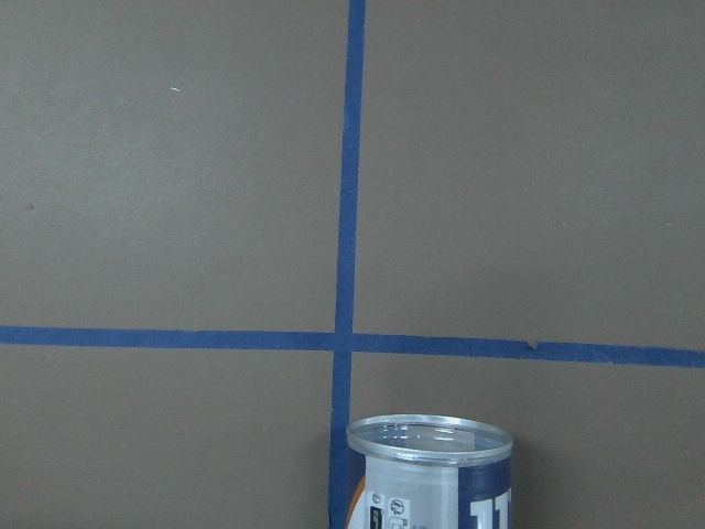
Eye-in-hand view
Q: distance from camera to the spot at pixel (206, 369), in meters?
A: Its depth is about 0.284 m.
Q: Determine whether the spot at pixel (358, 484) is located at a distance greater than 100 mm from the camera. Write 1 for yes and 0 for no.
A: 1
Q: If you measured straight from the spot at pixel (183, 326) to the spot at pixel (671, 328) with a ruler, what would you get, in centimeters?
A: Approximately 26.7 cm.
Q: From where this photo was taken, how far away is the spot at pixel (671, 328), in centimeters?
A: Somewhere near 27.5 cm.
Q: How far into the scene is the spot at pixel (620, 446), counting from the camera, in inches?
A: Approximately 10.6 in.
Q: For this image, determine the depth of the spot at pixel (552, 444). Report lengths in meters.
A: That's 0.272 m.
